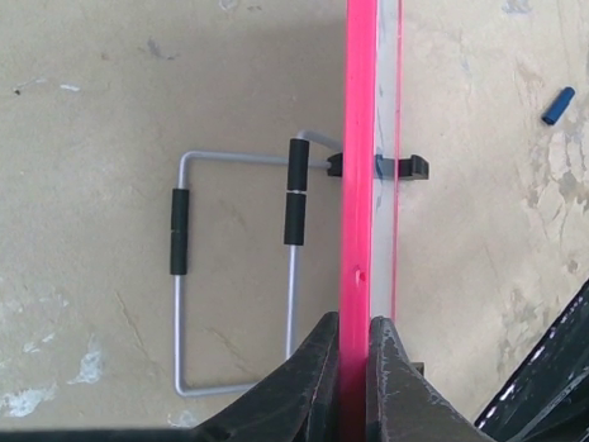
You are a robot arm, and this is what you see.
distance between the surface at (210, 177) and the surface at (485, 281) (millimeters)	235
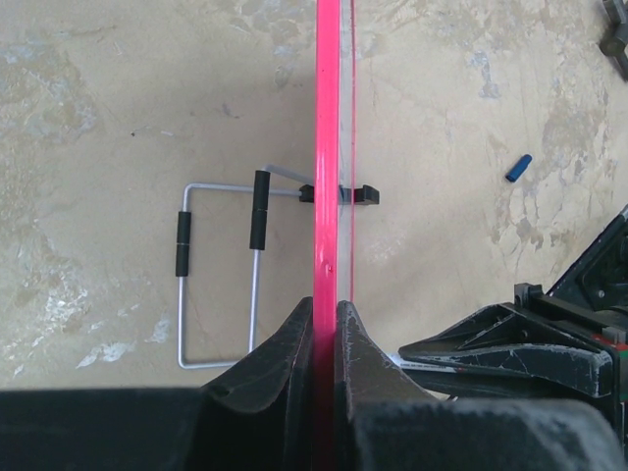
distance between the surface at (613, 401) and the surface at (320, 45) (millimeters)	209
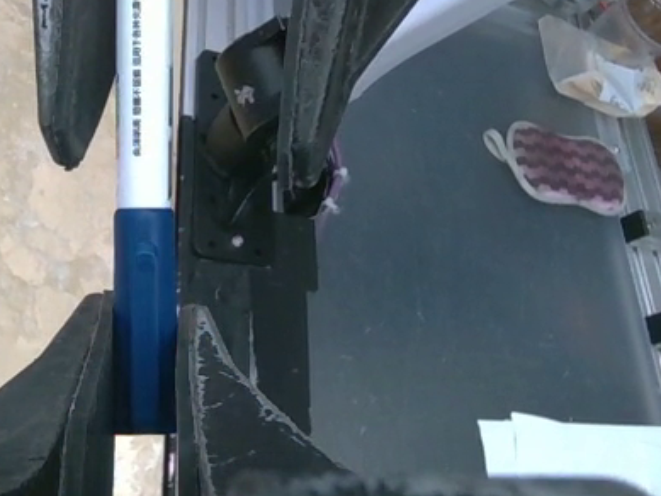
distance between the surface at (605, 34) and the surface at (598, 157) (millimeters)	145
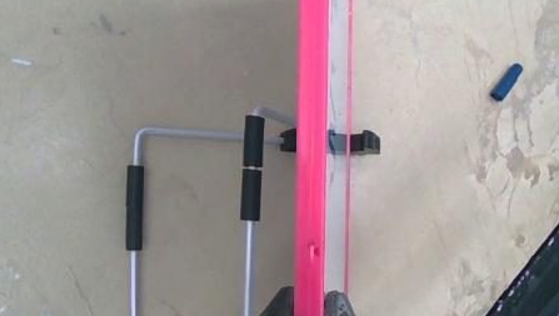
distance between the surface at (194, 304) and the surface at (472, 154) (millimeters)	267
